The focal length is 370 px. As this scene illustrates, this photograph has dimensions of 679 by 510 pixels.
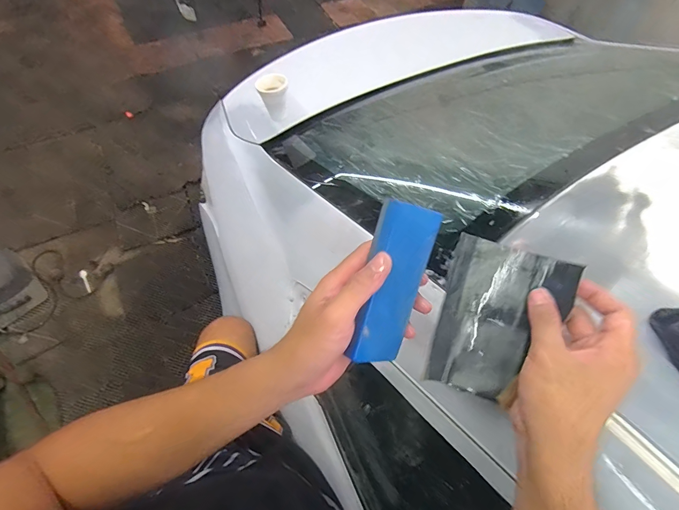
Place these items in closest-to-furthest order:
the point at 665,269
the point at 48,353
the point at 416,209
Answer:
1. the point at 416,209
2. the point at 665,269
3. the point at 48,353

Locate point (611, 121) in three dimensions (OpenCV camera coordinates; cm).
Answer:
(47.6, -23.3, 63.9)

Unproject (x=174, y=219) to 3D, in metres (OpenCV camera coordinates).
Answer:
(-0.914, -0.198, 2.027)

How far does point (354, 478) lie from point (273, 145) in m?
0.737

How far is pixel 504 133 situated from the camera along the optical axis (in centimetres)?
66.3

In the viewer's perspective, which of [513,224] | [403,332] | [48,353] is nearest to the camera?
[403,332]

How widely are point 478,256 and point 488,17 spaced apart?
1.228 metres

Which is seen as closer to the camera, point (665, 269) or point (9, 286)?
point (665, 269)

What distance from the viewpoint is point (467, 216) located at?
53.8cm

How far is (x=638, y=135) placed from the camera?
0.582 m

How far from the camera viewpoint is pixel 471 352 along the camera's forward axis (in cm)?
33.7

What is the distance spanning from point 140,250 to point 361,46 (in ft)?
4.811

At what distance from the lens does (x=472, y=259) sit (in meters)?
0.336

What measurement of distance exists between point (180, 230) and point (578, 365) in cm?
202.6

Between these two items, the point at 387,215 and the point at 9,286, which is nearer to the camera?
the point at 387,215

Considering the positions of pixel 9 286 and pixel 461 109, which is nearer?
pixel 461 109

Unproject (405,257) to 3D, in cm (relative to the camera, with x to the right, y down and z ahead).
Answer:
(5.5, 0.2, 30.8)

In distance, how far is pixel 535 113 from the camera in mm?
698

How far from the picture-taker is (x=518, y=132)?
0.656 meters

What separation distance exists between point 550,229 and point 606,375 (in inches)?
10.78

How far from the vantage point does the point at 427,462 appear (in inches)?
18.44

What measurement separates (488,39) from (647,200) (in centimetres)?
92.2

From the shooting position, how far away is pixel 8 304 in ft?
5.496
